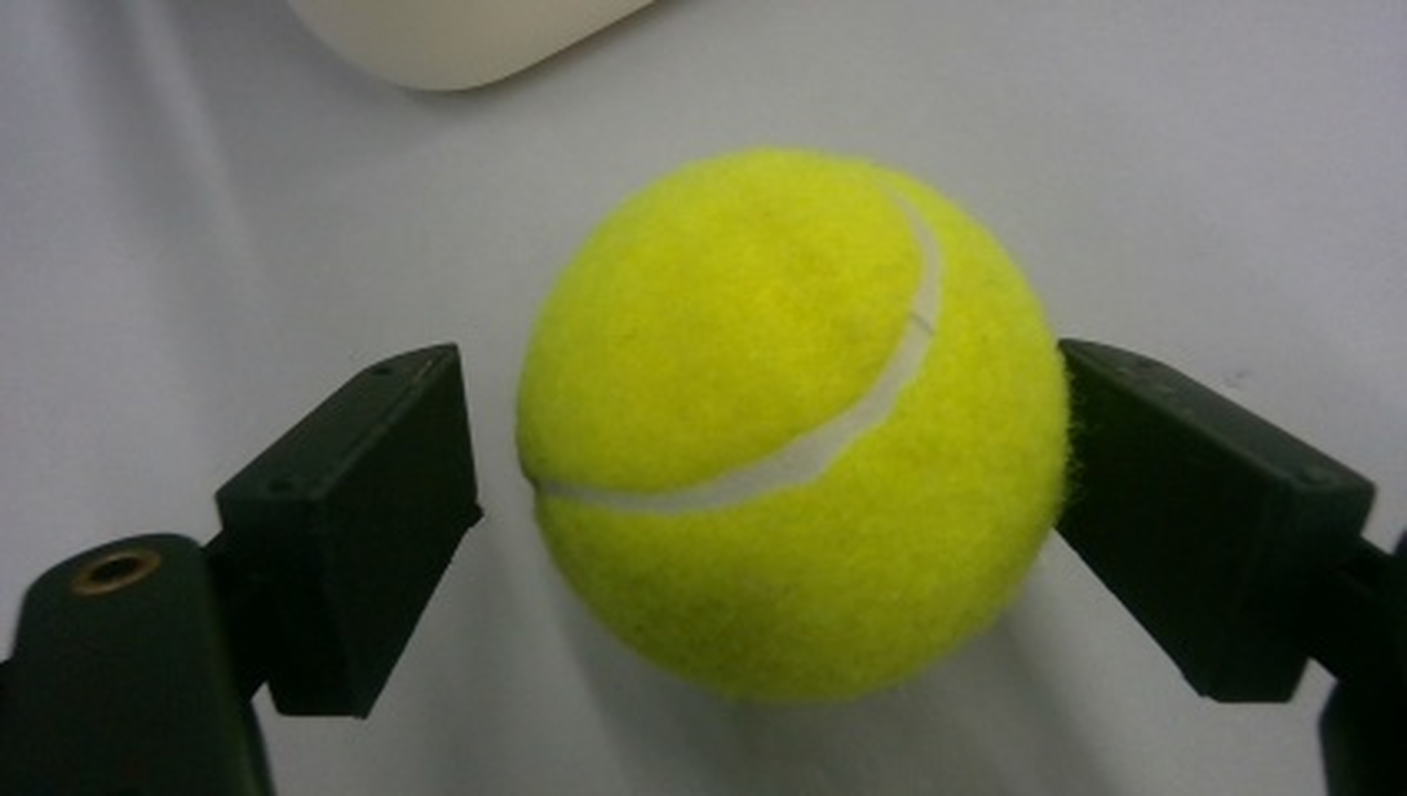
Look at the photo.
Could you tell me the width of the yellow tennis ball?
[1] 1.2 in [2] 4.7 in [3] 2.4 in
3
For this image, determine the depth of the yellow tennis ball.
[1] 5.1 in [2] 2.6 in
2
